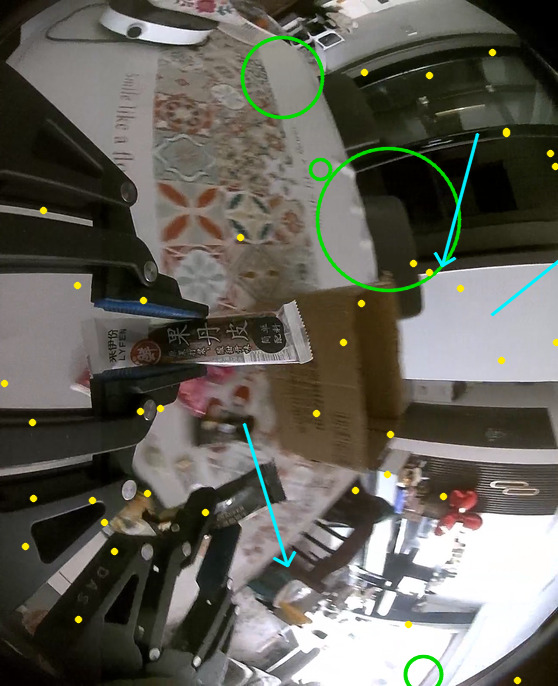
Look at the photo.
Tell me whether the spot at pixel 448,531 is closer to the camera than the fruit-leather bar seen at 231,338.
No.

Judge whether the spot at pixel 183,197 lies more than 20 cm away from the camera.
Yes.

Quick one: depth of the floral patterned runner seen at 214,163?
About 31.3 cm.

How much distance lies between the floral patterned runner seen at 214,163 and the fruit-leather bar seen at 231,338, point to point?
About 33.0 cm.

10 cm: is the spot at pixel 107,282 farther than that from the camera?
No.

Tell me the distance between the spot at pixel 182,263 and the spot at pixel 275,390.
About 20.7 cm.

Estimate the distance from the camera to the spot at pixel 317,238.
About 47.1 cm.

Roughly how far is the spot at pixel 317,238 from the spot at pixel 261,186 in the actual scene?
About 15.3 cm.

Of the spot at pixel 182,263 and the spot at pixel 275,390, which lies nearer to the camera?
The spot at pixel 182,263.

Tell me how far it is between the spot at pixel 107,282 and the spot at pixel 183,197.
About 28.0 cm.

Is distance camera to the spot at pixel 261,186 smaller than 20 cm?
No.

